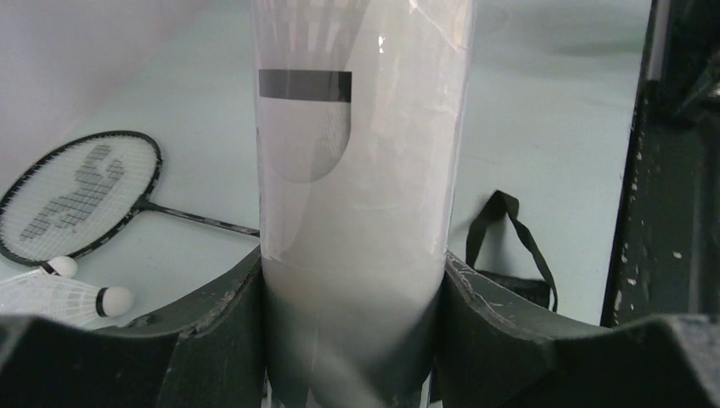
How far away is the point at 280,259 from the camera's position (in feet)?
0.307

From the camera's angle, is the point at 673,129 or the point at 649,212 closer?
the point at 649,212

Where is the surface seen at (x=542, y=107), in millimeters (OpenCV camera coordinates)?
(179, -97, 361)

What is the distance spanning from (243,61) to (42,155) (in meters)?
0.311

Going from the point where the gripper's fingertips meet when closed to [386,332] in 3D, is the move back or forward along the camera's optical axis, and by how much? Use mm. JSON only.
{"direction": "back", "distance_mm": 55}

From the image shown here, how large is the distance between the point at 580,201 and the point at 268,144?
290 mm

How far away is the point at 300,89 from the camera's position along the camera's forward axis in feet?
0.252

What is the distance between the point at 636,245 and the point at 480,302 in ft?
0.816

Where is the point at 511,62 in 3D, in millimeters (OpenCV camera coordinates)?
(167, -160, 407)

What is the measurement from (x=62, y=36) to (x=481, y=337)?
70.2 centimetres

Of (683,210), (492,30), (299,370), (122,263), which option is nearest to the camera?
(299,370)

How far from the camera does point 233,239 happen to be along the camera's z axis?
35.5 cm

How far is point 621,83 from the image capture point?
1.165 ft

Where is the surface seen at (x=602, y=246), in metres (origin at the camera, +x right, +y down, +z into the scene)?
(0.180, 0.031, 0.272)

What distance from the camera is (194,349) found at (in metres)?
0.062

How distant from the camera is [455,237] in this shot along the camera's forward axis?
303 millimetres

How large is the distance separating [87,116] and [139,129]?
132 mm

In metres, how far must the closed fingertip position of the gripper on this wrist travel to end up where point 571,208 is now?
0.226

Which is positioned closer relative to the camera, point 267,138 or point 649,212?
point 267,138

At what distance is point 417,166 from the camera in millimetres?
83

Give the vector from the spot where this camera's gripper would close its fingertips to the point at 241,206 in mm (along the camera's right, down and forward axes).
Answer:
(-123, -16, 227)

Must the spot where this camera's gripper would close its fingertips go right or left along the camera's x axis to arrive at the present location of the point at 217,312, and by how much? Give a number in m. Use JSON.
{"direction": "left", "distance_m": 0.029}

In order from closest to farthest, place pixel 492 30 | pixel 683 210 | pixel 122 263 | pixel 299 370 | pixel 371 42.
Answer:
1. pixel 371 42
2. pixel 299 370
3. pixel 683 210
4. pixel 122 263
5. pixel 492 30

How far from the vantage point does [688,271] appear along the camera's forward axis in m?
0.247

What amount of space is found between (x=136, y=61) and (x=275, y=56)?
2.269ft

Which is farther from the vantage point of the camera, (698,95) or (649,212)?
(698,95)

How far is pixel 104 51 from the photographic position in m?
0.577
